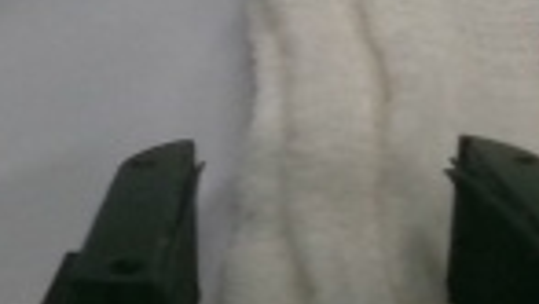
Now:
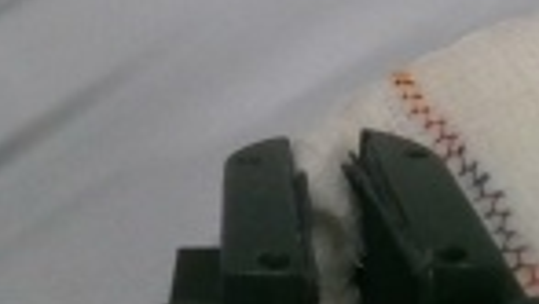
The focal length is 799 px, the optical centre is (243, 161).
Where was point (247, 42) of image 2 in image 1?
out of view
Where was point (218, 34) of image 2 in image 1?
out of view
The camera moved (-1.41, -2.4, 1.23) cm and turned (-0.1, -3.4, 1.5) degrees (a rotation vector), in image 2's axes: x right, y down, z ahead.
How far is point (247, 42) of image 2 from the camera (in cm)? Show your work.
Match in image 1: out of view, so can't triangulate
Estimated depth ≈ 13.2 cm
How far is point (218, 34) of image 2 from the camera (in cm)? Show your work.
Match in image 1: out of view, so can't triangulate
Estimated depth ≈ 13.2 cm
